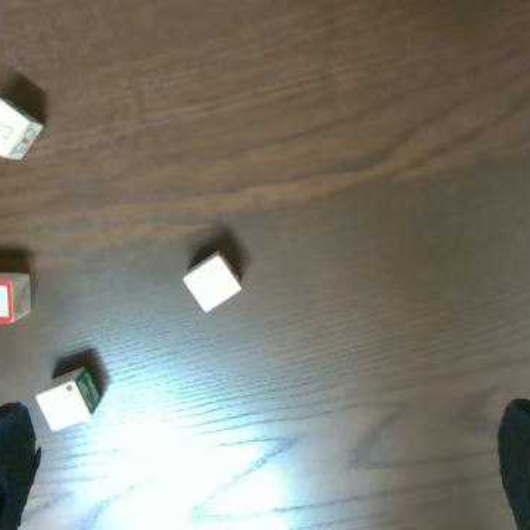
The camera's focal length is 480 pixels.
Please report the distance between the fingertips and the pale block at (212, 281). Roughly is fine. It measures 0.24m.
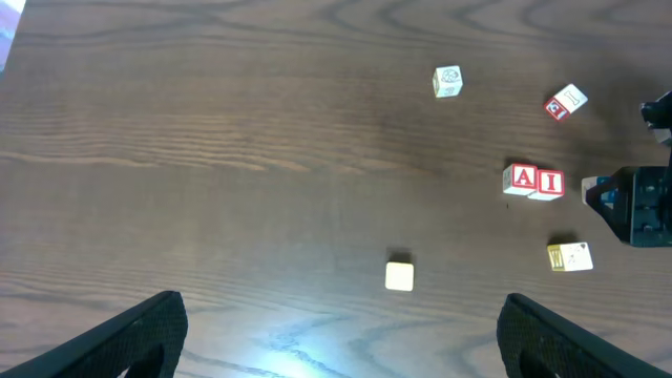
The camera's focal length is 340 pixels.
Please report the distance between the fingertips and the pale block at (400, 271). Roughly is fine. It measures 0.31m.
